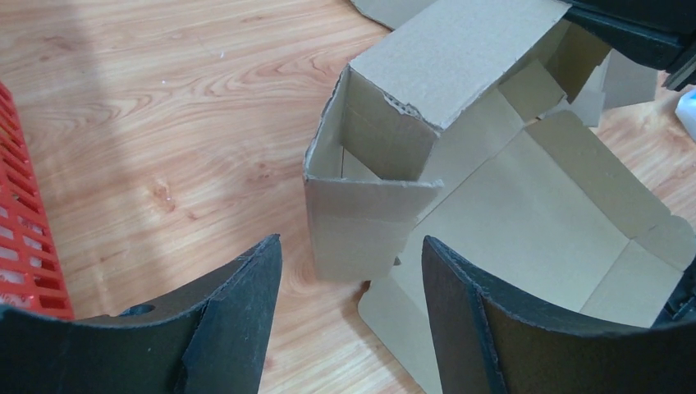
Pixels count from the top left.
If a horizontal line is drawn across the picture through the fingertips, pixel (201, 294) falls below it.
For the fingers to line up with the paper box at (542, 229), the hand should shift 21 cm to the right.
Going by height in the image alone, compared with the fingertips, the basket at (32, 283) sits lower.
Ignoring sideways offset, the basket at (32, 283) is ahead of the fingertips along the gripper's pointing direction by 2 cm.
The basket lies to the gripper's left.
